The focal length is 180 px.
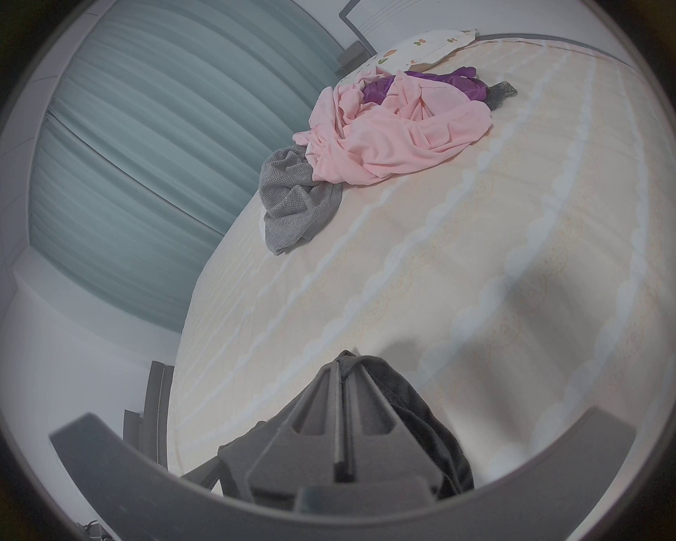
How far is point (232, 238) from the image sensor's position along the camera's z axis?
0.79 m

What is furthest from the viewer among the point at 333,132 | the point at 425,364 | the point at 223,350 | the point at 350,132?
the point at 223,350

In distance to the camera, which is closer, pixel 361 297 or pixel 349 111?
pixel 361 297

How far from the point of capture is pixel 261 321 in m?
0.25

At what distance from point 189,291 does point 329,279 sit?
81.17 inches

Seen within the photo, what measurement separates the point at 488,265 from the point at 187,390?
729mm

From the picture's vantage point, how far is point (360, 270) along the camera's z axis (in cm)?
17.2

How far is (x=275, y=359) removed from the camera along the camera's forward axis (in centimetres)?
19.3

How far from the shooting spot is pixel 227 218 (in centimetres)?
129.9

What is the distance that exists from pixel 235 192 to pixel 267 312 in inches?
52.75

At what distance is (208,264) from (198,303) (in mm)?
397

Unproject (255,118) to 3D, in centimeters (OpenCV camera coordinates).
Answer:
(-55.7, -102.3, 94.3)

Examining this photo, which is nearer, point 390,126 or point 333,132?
point 390,126

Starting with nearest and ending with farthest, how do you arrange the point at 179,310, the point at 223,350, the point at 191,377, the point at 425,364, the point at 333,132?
the point at 425,364 → the point at 333,132 → the point at 223,350 → the point at 191,377 → the point at 179,310

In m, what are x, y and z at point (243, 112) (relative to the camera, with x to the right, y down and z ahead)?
(-0.628, -1.048, 0.888)

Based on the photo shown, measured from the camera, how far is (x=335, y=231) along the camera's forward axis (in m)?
0.23

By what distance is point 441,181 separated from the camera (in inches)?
6.02

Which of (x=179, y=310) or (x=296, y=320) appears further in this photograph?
(x=179, y=310)

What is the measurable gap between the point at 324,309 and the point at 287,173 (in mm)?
208

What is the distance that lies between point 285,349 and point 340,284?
0.318 feet

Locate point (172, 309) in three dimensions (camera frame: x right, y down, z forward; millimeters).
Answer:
(-1882, 435, 1609)

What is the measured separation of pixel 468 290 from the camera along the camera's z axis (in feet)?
0.34

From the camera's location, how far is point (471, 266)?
0.11 metres
